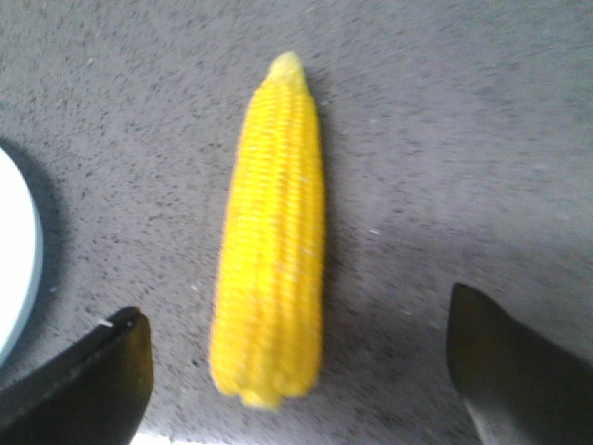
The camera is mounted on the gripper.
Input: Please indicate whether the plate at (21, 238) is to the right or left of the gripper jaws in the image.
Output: Left
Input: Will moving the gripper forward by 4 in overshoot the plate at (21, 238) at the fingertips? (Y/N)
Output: N
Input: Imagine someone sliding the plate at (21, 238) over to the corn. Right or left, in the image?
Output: Right
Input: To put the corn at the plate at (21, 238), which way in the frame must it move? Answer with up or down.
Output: Up
